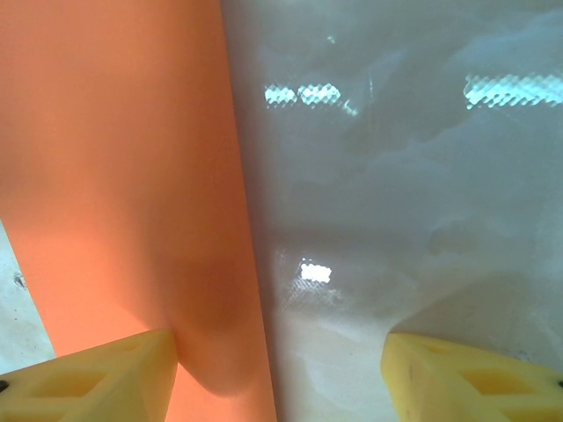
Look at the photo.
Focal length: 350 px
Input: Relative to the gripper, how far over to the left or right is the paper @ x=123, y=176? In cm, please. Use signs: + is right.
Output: -4.0
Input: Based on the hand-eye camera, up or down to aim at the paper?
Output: up
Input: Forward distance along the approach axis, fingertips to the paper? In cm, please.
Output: 1.3
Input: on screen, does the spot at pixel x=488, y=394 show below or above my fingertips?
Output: below
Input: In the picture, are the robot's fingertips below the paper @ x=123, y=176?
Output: yes
